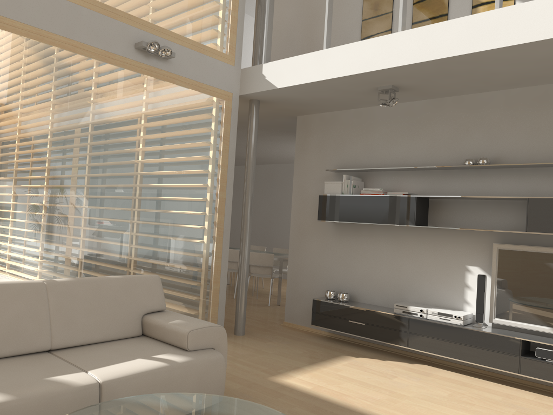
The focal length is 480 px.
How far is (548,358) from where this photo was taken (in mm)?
3920

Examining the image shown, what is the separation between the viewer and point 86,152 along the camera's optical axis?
4062 mm

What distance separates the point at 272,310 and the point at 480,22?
4.81m

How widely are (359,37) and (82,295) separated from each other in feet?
14.0

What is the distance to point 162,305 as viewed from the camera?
3.61 metres

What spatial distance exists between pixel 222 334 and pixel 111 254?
1.49 metres

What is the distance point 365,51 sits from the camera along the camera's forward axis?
431 centimetres

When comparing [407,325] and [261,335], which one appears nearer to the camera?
[407,325]

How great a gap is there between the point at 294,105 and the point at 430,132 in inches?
63.5

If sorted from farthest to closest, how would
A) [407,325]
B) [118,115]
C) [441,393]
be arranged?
1. [407,325]
2. [118,115]
3. [441,393]

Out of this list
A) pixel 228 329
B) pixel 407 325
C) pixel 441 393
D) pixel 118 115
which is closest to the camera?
pixel 441 393

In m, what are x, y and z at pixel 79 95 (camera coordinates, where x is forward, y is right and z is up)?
(4.00, -1.65, 0.93)

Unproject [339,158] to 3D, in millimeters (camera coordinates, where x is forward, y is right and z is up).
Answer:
(5744, 761, 586)

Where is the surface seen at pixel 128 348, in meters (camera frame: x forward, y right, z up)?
(3.12, -0.96, -0.92)

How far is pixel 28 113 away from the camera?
3706 millimetres

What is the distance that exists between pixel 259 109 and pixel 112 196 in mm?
2414

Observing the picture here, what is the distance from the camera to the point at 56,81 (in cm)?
386

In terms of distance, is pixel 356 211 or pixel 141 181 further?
pixel 356 211

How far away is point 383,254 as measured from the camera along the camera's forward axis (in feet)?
17.3

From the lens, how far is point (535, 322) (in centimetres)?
417

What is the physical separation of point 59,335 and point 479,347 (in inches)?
136

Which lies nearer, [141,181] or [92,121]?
[92,121]

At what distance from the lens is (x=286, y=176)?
11.3m
